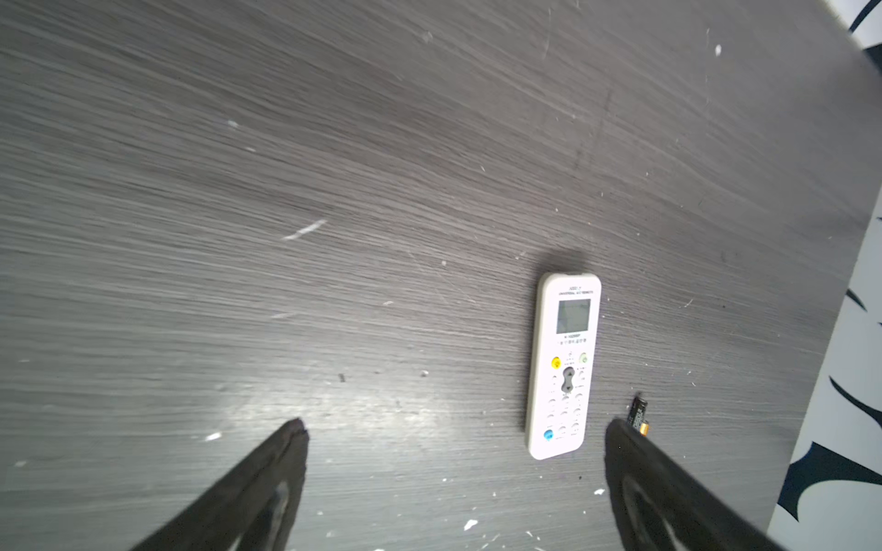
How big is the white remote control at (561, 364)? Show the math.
Actual size ≈ 13.2 cm
Endpoints: (554, 455), (570, 274)
Size in pixels = √((570 - 554)² + (455 - 274)²) = 182 px
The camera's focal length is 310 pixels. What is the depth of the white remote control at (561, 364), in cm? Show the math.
Depth = focal length × actual size / size in pixels = 310 × 13.2 / 182 = 22.5 cm
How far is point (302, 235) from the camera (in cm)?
17.0
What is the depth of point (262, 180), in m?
0.159
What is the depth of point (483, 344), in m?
0.224
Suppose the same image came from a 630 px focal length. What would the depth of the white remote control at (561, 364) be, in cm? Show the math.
Depth = focal length × actual size / size in pixels = 630 × 13.2 / 182 = 45.7 cm
